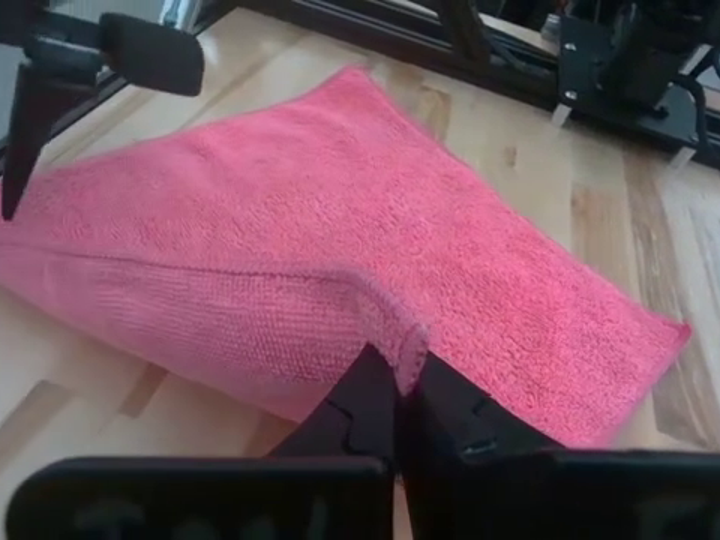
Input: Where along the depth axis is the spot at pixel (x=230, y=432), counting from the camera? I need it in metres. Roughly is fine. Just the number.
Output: 0.19
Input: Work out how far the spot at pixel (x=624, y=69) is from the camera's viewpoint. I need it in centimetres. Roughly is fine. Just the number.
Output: 41
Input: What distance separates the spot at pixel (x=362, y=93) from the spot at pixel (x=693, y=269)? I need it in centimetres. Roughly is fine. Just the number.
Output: 26
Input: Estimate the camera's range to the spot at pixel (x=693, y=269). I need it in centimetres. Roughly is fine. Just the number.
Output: 33
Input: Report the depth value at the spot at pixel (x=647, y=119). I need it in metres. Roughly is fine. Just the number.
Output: 0.41
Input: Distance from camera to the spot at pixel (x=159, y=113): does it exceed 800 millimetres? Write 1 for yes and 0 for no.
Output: 0
